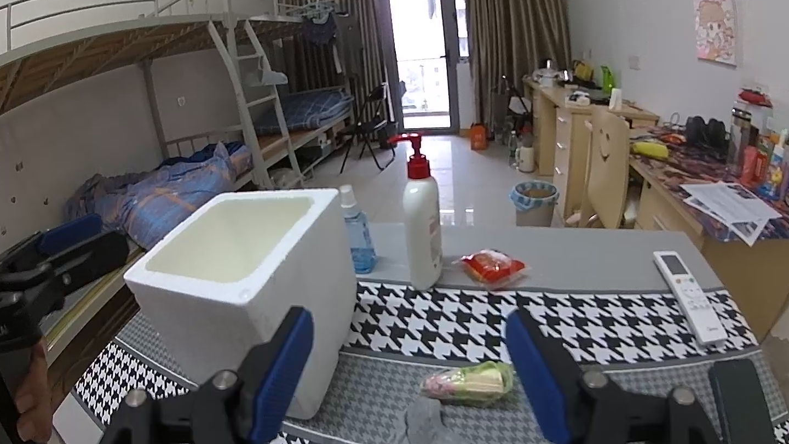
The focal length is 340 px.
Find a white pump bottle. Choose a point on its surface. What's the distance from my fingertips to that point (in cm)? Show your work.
Where the fingertips would meet: at (411, 317), depth ≈ 12.9 cm
White pump bottle: at (421, 192), depth ≈ 38.2 cm
Ahead = object depth - fingertip depth = 38.2 - 12.9 = 25.3 cm
Right of the fingertips ≈ 1.3 cm
Down from the fingertips ≈ -7.4 cm
Total distance = √(ahead² + right² + down²) = √(25.3² + 1.3² + (-7.4)²) = 26.4 cm
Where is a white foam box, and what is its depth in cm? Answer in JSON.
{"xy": [217, 286], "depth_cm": 21.3}
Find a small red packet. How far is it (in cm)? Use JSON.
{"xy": [488, 266], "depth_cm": 43.4}
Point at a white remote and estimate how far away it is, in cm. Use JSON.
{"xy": [674, 276], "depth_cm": 35.9}
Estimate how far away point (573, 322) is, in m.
0.355
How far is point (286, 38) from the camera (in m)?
3.535
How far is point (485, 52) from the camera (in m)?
3.260
